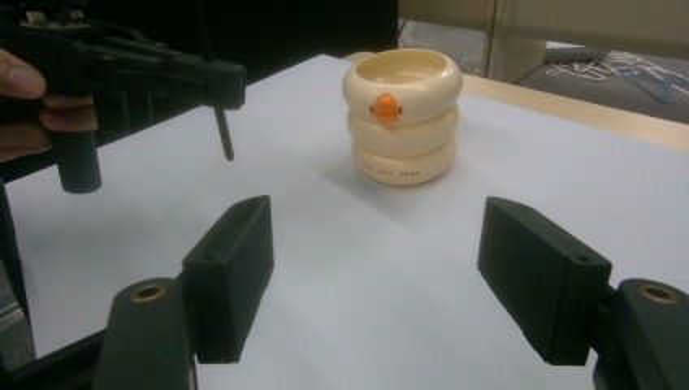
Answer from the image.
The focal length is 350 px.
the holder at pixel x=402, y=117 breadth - 0.09 metres
